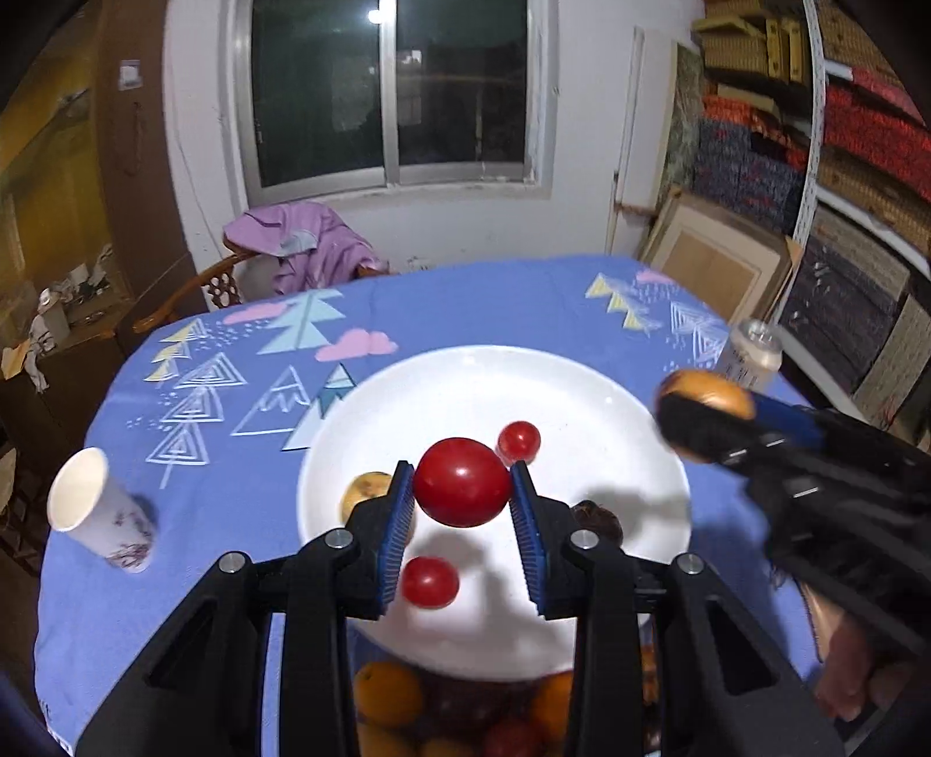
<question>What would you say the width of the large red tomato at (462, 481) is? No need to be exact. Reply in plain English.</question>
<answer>For the large red tomato at (462, 481), the width is 3 cm.</answer>
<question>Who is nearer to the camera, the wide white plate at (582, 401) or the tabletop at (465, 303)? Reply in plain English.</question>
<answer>Between the wide white plate at (582, 401) and the tabletop at (465, 303), the one more in the foreground is the wide white plate.</answer>
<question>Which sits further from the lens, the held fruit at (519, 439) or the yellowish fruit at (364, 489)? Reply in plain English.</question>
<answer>Measured from the camera, the farther of the yellowish fruit at (364, 489) and the held fruit at (519, 439) is the held fruit.</answer>
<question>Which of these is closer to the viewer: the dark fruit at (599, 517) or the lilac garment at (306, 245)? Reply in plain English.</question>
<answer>Of the dark fruit at (599, 517) and the lilac garment at (306, 245), the one in front from the camera's view is the dark fruit.</answer>
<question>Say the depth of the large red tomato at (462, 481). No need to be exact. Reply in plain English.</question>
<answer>From where the picture was taken, the large red tomato at (462, 481) is about 11 cm away.</answer>
